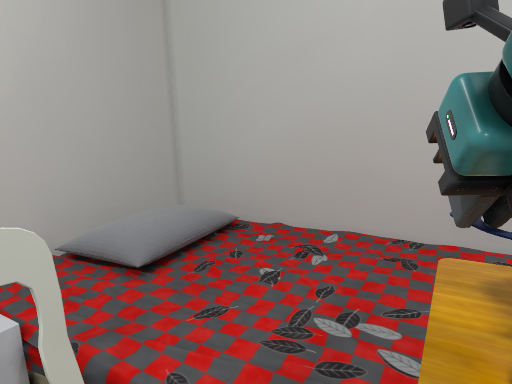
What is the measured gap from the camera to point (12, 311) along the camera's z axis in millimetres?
906

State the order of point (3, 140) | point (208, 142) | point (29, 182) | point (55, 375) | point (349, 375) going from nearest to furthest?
point (55, 375)
point (349, 375)
point (3, 140)
point (29, 182)
point (208, 142)

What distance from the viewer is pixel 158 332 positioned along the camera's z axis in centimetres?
79.0

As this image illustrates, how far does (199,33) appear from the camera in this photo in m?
1.721

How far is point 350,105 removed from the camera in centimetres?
141.5

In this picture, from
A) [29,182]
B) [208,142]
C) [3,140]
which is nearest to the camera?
[3,140]

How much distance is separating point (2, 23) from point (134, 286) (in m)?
1.002

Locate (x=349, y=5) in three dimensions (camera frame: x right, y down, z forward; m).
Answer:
(0.365, -0.728, 1.348)

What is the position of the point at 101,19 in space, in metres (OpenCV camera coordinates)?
(-0.667, -0.744, 1.491)

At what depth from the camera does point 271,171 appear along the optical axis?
1.656 metres

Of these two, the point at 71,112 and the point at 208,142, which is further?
the point at 208,142

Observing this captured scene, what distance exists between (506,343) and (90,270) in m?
1.195

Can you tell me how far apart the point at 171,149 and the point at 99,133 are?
17.55 inches

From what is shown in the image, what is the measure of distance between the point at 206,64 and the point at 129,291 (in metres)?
1.191

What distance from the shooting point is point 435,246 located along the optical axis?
1.240 meters

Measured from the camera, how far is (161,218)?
1.345 metres

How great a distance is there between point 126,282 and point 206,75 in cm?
111.5

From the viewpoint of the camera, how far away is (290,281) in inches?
39.64

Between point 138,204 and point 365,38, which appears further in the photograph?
point 138,204

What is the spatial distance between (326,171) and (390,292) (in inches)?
27.51

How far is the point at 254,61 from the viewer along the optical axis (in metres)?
1.597

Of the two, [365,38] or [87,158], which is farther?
[87,158]

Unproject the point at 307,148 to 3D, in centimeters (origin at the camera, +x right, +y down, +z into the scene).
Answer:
(23.0, -19.4, 154.3)
